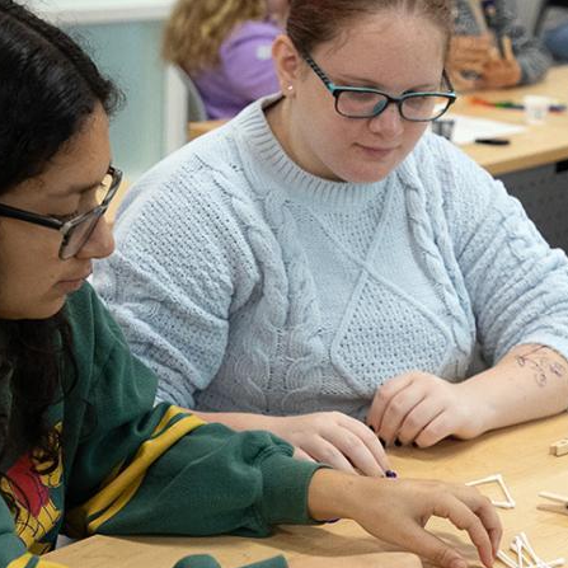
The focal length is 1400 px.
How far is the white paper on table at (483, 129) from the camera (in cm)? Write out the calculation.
Edge pixels: (450, 129), (525, 129)
True span ~ 19.5 cm
Span in the image = 525 - 450 = 75 px
Depth = focal length * true span / span in the image = 1400 * 19.5 / 75 = 364.0 cm
